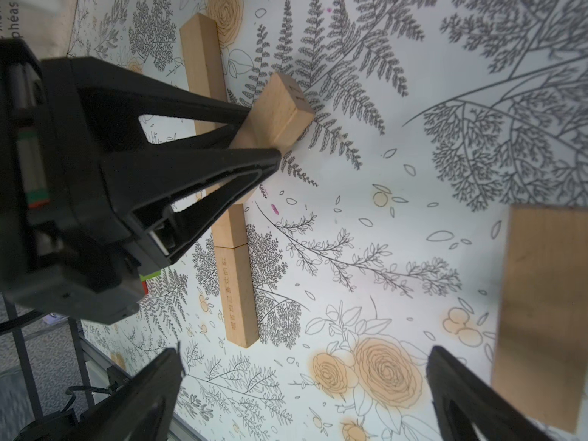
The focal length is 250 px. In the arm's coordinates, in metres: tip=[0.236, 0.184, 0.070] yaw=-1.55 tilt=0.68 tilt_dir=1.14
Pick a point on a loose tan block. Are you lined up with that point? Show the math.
Loose tan block: at (550, 309)
Spot straight below the gripper: (367, 294)
Offset right in the image ≈ 0.071 m
Offset up in the image ≈ 0.021 m, after correcting for the viewing angle (in raw pixels, the point is below the landing spot)
Image right, in the arm's axes = (cos(yaw), sin(yaw)) = (cos(-1.55), sin(-1.55)) = (0.021, -1.000)
Image up, in the arm's axes = (-sin(yaw), cos(yaw)) = (1.000, 0.021)
Move = offset right × image right + offset up × image up = 0.071 × (0.021, -1.000) + 0.021 × (1.000, 0.021) = (0.022, -0.071) m
Target = tip + move = (0.236, 0.184) + (0.022, -0.071) = (0.258, 0.113) m
Length of the move = √(0.022² + (-0.071)²) = 0.074 m
Lined up (within 0.02 m)? 0.074 ≥ 0.02, so no
